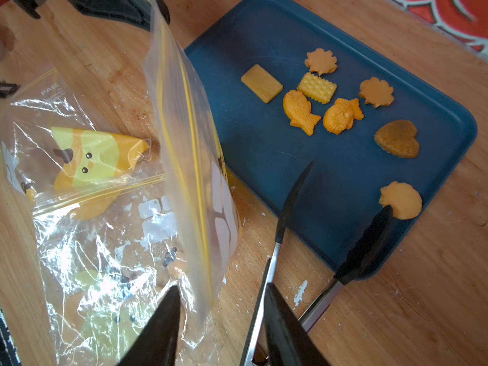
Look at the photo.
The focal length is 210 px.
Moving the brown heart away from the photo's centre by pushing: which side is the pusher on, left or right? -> Left.
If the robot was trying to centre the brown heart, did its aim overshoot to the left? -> Yes.
